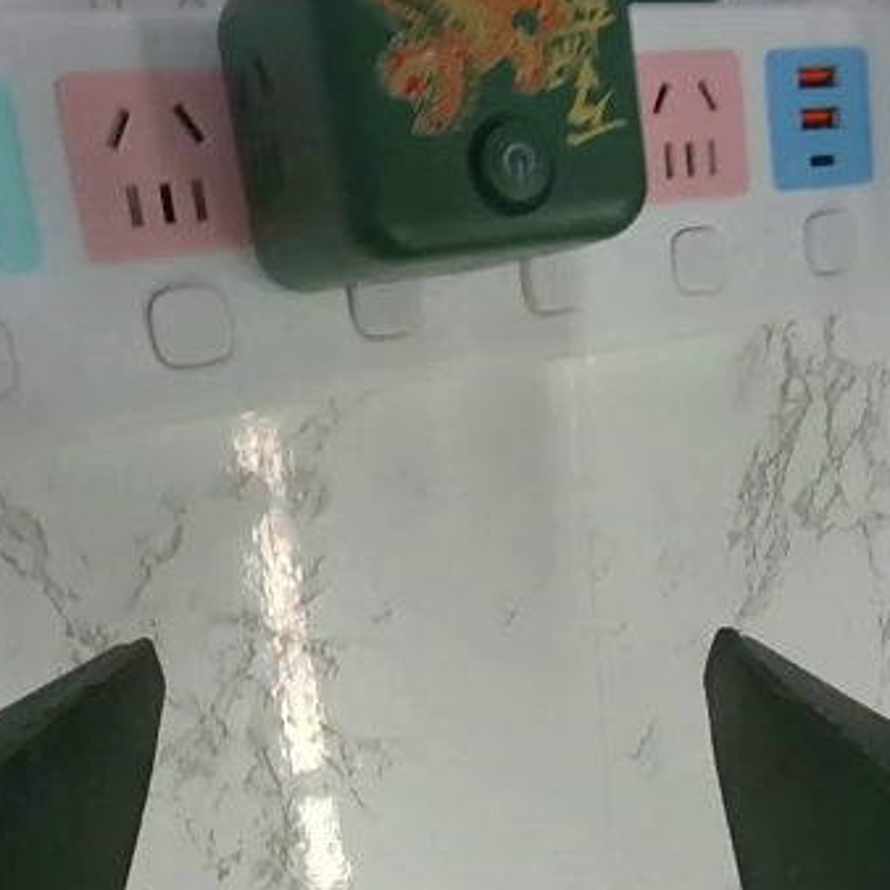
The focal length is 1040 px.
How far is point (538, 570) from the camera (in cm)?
28.1
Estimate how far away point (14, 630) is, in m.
0.227
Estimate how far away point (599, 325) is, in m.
0.242
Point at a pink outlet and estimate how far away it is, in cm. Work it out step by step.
Location: (148, 138)
Edges: (137, 71), (168, 255)
Size in the image = sqrt((168 - 137)^2 + (255 - 71)^2) = 187 px
True size: about 3.4 cm
Distance = focal length * true size / size in the image = 1040 * 3.4 / 187 = 18.9 cm
